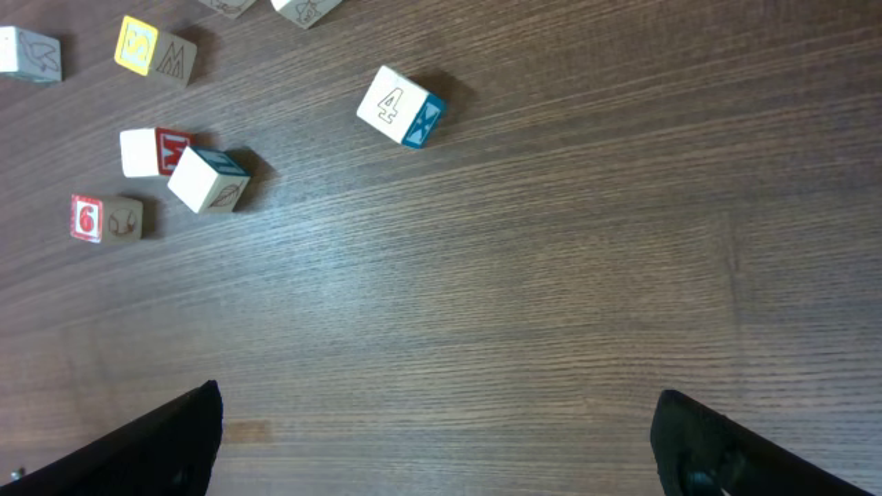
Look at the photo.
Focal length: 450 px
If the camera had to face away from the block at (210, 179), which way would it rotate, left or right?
right
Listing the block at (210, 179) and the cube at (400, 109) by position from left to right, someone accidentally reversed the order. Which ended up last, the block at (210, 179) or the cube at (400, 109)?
the block
